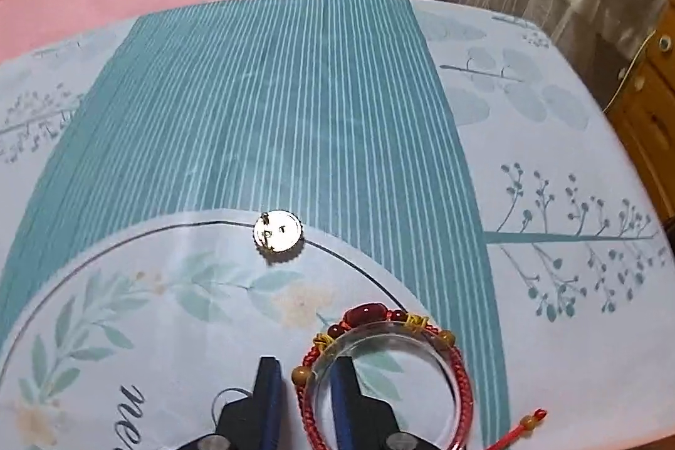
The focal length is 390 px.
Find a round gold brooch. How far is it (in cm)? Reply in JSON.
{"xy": [277, 236], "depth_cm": 14.9}
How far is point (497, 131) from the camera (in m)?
0.179
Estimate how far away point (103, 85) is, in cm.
21.1
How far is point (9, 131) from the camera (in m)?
0.202
